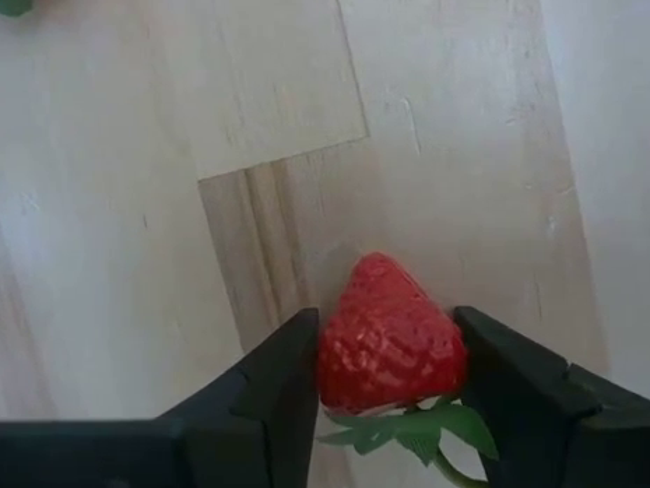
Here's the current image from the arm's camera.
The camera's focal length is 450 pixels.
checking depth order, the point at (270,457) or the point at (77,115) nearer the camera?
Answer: point at (270,457)
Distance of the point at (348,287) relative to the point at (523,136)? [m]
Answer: 0.057
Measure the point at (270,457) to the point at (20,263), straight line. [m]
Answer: 0.097
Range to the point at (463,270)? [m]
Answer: 0.116
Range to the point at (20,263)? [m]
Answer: 0.121
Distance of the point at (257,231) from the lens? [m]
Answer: 0.118
